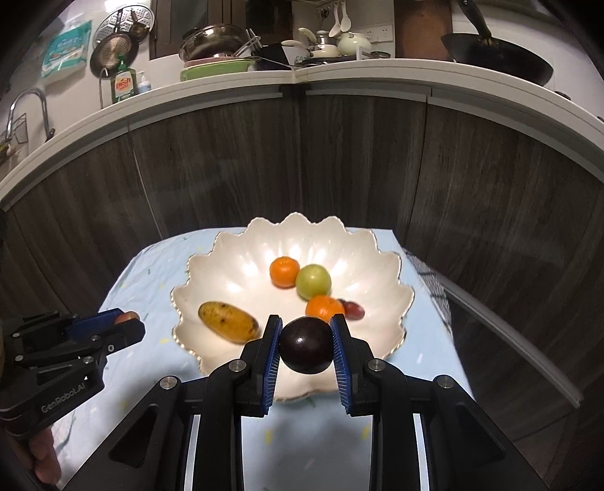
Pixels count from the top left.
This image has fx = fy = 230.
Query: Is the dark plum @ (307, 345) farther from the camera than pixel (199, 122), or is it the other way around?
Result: pixel (199, 122)
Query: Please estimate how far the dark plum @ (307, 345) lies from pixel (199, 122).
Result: approximately 0.545 m
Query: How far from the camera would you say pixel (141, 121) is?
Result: approximately 0.345 m
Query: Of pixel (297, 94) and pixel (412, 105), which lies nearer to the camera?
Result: pixel (412, 105)
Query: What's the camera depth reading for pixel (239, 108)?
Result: approximately 0.465 m
